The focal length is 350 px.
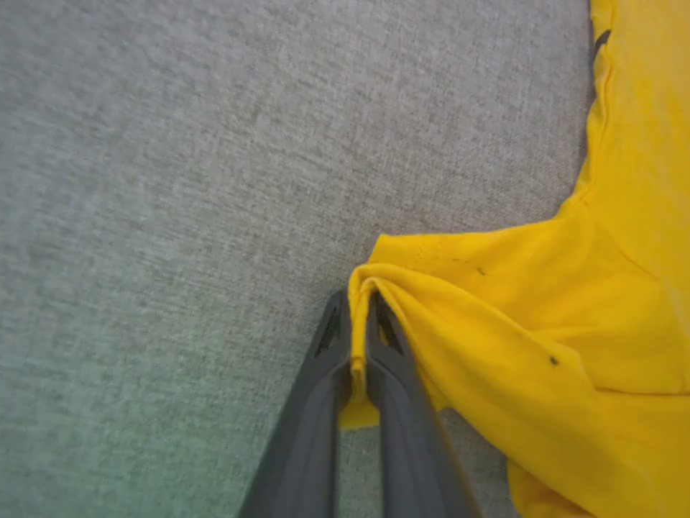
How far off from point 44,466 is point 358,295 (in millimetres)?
79

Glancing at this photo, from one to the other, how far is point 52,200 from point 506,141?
123 millimetres

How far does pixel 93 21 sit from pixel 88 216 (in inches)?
1.89

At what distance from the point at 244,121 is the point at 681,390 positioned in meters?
0.163

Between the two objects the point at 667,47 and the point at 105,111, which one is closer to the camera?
the point at 105,111

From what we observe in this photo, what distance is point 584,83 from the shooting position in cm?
12.5

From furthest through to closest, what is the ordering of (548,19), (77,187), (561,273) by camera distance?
(548,19) → (561,273) → (77,187)

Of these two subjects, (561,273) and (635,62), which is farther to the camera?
(635,62)

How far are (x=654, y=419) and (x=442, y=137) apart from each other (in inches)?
4.61

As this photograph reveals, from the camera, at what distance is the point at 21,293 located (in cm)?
7.9

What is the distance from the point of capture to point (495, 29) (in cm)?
11.6

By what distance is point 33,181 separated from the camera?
8.0cm

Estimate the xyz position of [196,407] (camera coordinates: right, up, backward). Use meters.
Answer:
(-0.035, -0.035, -0.087)

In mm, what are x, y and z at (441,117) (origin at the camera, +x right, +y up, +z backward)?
(29, 43, -105)

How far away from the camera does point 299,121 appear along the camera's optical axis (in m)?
0.094

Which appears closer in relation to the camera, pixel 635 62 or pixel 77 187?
pixel 77 187

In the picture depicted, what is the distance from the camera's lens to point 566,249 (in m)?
0.103

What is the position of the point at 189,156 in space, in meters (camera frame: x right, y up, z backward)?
(-0.038, 0.025, -0.087)

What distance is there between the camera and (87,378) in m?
0.082

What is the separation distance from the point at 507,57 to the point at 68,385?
6.14 inches

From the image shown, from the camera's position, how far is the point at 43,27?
0.271ft

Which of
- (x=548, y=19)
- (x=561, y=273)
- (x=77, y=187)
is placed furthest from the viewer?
(x=548, y=19)

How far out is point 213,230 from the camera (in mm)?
88
